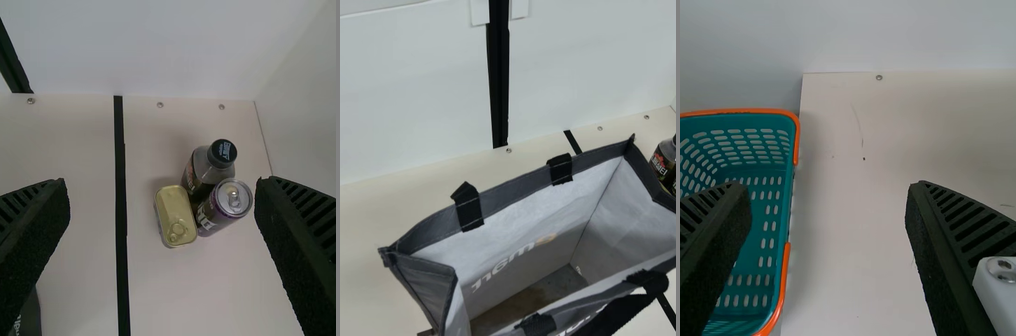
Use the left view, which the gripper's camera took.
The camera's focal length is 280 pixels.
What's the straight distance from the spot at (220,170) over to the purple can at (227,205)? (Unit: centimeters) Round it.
6 cm
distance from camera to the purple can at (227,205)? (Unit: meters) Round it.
0.37 m
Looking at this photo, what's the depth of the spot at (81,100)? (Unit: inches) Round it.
22 in
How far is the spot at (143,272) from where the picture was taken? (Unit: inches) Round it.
18 in
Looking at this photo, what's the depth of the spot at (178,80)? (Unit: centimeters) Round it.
56 cm
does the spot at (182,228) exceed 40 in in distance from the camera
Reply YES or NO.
NO
